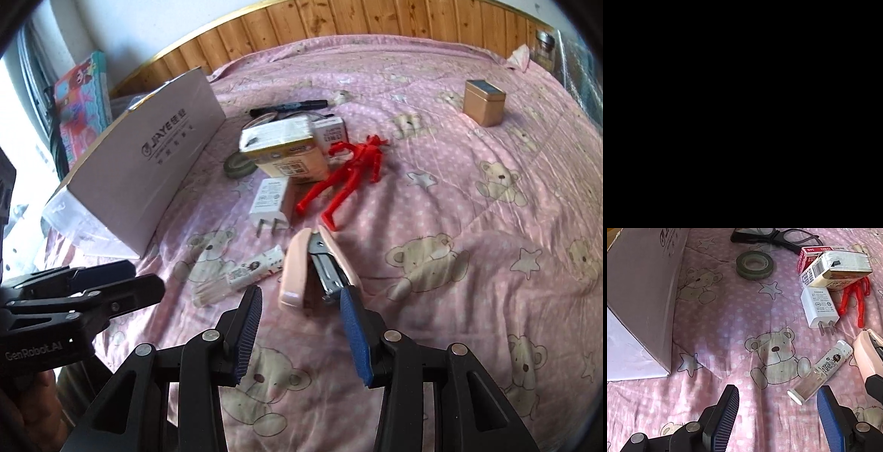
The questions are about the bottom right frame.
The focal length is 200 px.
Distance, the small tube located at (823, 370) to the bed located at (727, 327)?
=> 4.0 in
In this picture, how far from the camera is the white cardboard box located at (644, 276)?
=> 4.8 in
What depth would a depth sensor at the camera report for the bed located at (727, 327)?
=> 7.7 in
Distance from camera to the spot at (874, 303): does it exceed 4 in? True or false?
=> True
